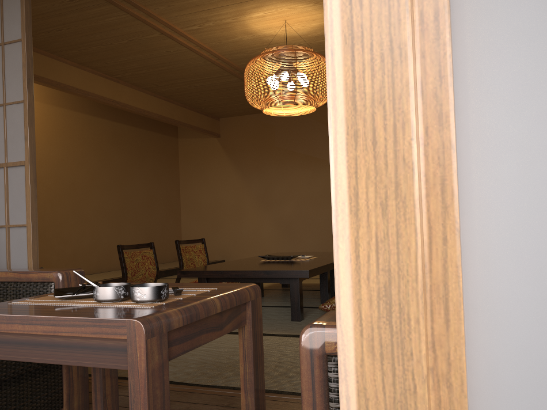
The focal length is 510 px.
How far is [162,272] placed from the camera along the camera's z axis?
22.6 feet

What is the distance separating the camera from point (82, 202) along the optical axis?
22.1ft

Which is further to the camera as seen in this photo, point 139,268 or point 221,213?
point 221,213

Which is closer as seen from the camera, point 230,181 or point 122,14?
point 122,14

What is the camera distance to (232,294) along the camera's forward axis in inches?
49.9

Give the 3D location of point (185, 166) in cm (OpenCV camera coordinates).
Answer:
(-155, -67, 896)

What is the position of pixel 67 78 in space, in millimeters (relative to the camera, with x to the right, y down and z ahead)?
(-2193, -1352, 5480)

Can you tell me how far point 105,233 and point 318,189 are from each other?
326 cm

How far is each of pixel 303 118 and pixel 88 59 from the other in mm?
3632

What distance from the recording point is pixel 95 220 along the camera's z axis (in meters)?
6.96

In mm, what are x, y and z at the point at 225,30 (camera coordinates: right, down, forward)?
(-451, -1639, 4827)

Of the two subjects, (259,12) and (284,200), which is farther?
(284,200)

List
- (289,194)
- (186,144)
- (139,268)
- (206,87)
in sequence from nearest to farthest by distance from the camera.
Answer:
(139,268)
(206,87)
(289,194)
(186,144)

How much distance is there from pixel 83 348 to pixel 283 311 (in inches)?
116

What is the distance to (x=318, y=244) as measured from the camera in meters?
8.04

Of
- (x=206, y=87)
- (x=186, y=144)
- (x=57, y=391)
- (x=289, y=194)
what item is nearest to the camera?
(x=57, y=391)

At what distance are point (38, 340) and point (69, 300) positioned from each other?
0.17 metres

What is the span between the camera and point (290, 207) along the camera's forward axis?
8222 mm

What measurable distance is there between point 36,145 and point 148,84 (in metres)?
1.55

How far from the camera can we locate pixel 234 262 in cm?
429

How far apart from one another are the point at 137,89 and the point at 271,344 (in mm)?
4762

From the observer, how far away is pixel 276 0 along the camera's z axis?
4225mm

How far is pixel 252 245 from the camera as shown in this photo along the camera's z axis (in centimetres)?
846
